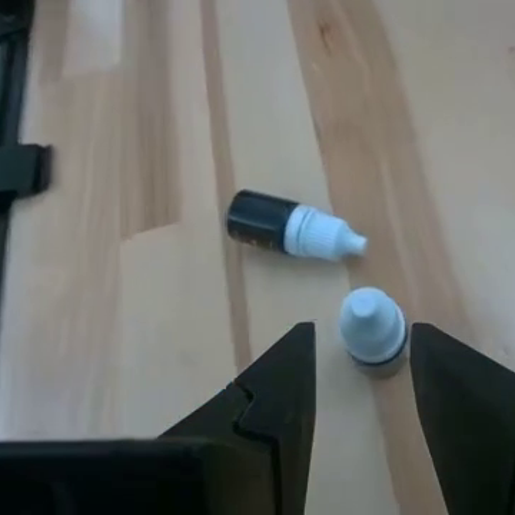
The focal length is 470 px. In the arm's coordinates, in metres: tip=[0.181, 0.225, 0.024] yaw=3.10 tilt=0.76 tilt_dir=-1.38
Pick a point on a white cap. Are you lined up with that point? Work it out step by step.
White cap: pixel (372, 324)
Going straight down, the gripper lands at: (366, 344)
Offset right in the picture ≈ 0.003 m
Offset up in the picture ≈ 0.004 m
Picture right, in the arm's axes = (cos(yaw), sin(yaw)) = (cos(3.10), sin(3.10)) = (-0.999, 0.042)
Picture up, in the arm's axes = (-sin(yaw), cos(yaw)) = (-0.042, -0.999)
Move = offset right * picture right + offset up * picture up = 0.003 * (-0.999, 0.042) + 0.004 * (-0.042, -0.999) = (-0.003, -0.004) m
New position = tip + move = (0.181, 0.225) + (-0.003, -0.004) = (0.178, 0.221) m
Distance to move = sqrt((-0.003)^2 + (-0.004)^2) = 0.005 m
Lined up (within 0.02 m)? 0.005 < 0.02, so yes
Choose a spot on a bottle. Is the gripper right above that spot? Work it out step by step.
Bottle: pixel (275, 223)
Going straight down, the gripper lands at: (366, 344)
Offset right in the picture ≈ -0.031 m
Offset up in the picture ≈ 0.047 m
Picture right, in the arm's axes = (cos(yaw), sin(yaw)) = (cos(3.10), sin(3.10)) = (-0.999, 0.042)
Picture up, in the arm's axes = (-sin(yaw), cos(yaw)) = (-0.042, -0.999)
Move = offset right * picture right + offset up * picture up = -0.031 * (-0.999, 0.042) + 0.047 * (-0.042, -0.999) = (0.029, -0.048) m
New position = tip + move = (0.181, 0.225) + (0.029, -0.048) = (0.210, 0.177) m
Distance to move = sqrt(0.029^2 + (-0.048)^2) = 0.056 m
Lined up (within 0.02 m)? 0.056 >= 0.02, so no
